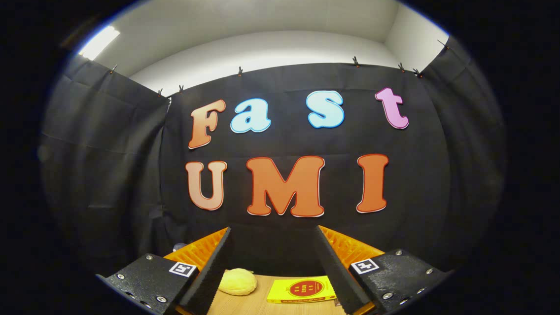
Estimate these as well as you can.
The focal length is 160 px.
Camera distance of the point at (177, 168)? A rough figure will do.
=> 0.90 metres
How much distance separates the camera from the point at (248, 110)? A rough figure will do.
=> 0.85 metres
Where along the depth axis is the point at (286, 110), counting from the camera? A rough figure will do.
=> 0.79 metres
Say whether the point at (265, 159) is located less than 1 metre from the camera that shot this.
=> yep
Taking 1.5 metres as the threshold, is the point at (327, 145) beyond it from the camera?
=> nope
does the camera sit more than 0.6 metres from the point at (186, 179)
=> yep
